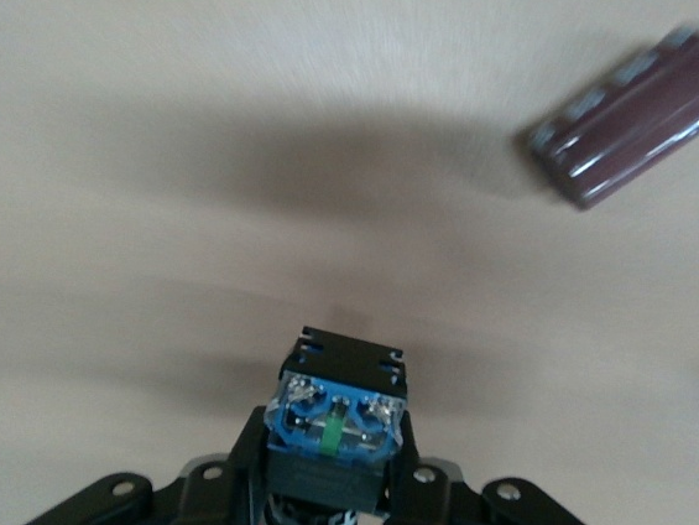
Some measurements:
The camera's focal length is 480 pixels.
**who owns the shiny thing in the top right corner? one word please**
unknown

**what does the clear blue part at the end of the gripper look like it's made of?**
it looks like see-through plastic.

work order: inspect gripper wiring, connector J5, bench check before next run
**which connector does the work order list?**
connector J5

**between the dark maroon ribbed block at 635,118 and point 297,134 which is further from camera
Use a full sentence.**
Of the dark maroon ribbed block at 635,118 and point 297,134, the camera is farther from point 297,134.

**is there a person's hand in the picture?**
no, no hand in view

